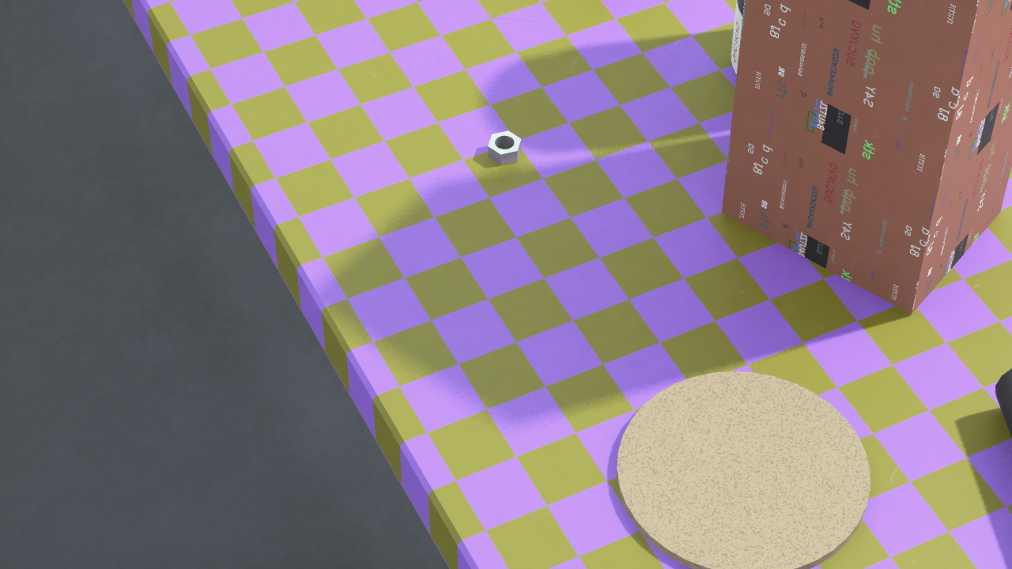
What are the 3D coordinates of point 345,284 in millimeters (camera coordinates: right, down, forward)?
(-65, 0, 868)

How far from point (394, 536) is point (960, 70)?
0.96m

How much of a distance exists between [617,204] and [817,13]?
0.479 ft

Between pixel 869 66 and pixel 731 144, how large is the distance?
0.09 m

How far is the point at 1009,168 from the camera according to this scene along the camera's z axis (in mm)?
872

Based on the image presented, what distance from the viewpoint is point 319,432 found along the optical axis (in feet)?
5.64

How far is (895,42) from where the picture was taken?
30.35 inches

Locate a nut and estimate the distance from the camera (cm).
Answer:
[504,141], 91.9 cm

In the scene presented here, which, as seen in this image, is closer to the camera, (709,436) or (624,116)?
(709,436)

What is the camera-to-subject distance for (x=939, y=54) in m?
0.76

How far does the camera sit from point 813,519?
786mm

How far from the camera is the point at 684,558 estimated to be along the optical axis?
774mm

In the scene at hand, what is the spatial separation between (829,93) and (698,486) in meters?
0.16

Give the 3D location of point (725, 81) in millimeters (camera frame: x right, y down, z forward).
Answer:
(97, -90, 948)

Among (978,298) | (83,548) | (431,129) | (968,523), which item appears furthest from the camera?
(83,548)

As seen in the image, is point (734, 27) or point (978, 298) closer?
point (978, 298)

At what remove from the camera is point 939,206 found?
32.11 inches

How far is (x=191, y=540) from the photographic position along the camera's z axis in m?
1.65
